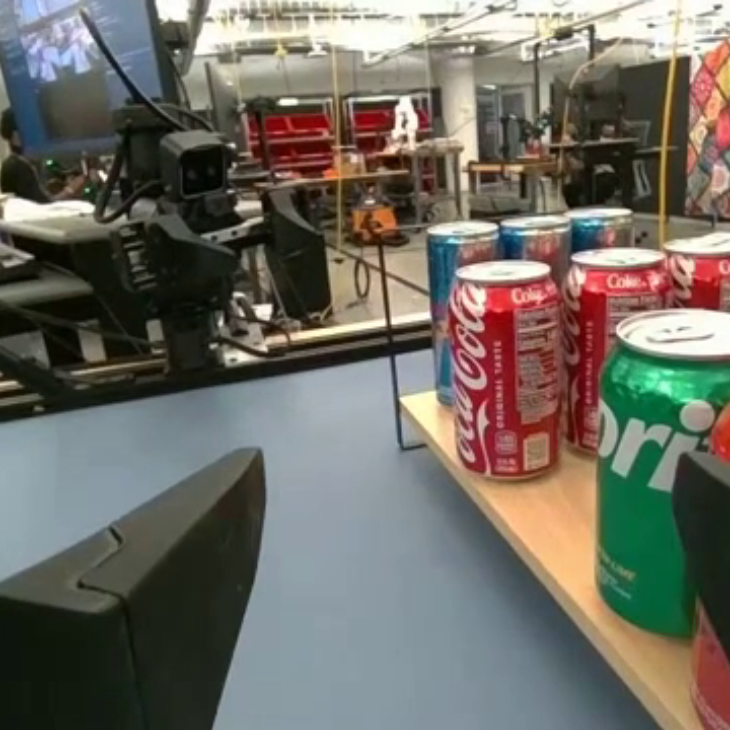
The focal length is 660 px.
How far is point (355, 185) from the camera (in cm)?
466.2
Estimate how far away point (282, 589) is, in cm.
38.0
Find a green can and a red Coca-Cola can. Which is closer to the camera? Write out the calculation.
Green can: pixel (684, 353), depth ≈ 22.3 cm
Red Coca-Cola can: pixel (503, 290), depth ≈ 36.4 cm
Compare the depths: 22.3 < 36.4
Answer: green can
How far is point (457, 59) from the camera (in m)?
4.80
